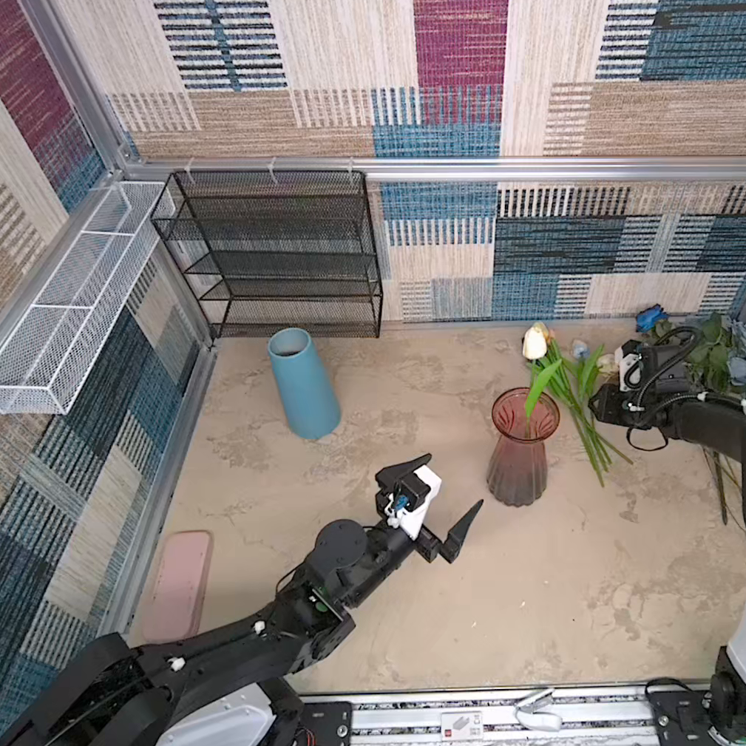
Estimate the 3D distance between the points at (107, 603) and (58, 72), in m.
0.811
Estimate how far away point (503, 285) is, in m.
1.217
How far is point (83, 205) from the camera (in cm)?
86.7
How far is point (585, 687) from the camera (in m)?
0.816
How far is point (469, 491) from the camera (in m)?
1.001
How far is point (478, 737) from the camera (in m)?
0.741
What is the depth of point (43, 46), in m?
0.789
